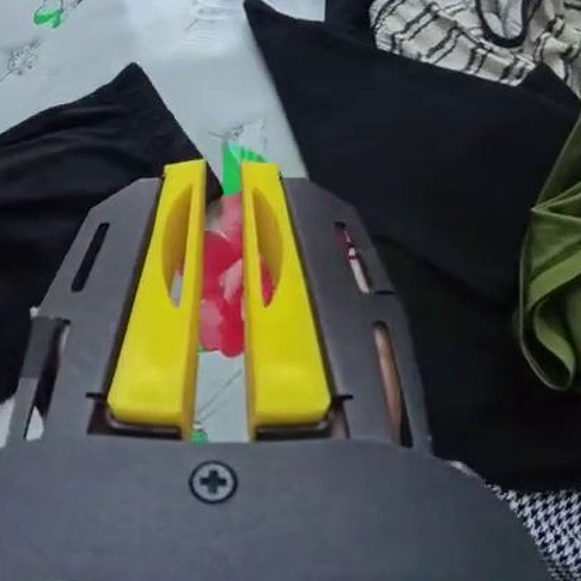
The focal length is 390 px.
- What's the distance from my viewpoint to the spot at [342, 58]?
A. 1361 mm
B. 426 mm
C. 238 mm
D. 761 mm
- C
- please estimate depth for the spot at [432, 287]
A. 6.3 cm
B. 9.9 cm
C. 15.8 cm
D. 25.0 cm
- D
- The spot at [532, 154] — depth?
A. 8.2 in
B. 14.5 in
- A
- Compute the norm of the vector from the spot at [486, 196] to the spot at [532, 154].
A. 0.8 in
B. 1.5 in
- B
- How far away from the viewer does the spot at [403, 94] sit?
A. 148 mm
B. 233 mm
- B
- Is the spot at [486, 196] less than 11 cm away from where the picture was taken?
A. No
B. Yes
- A
